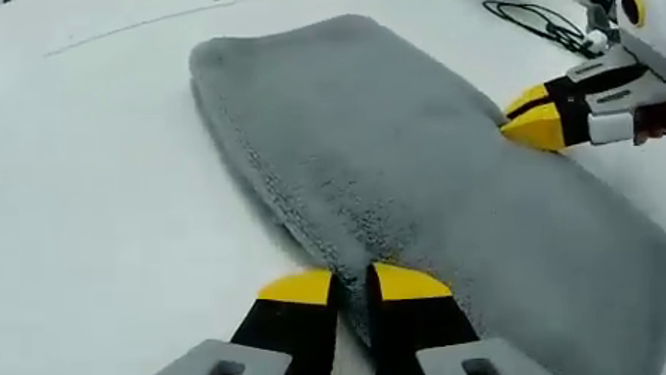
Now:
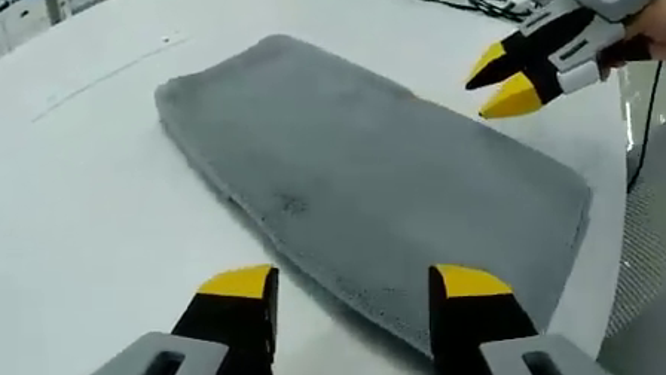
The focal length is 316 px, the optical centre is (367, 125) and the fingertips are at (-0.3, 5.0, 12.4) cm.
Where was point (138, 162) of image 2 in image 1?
[158, 121]
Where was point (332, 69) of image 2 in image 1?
[412, 60]
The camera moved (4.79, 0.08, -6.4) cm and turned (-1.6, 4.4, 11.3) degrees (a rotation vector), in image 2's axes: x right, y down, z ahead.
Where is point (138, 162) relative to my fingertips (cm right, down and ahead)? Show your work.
Match in image 1: (158, 121)
Lens distortion: too large to triangulate
Depth by eye ≈ 21.3 cm
Right of the camera ≈ -19.2 cm
Down from the camera ≈ 3.2 cm
Offset = (right, down, depth) − fingertips = (-19.2, 3.2, 21.3) − (-0.3, 5.0, 12.4) = (-18.9, -1.8, 8.9) cm
Would closing now pinch that exact spot? no
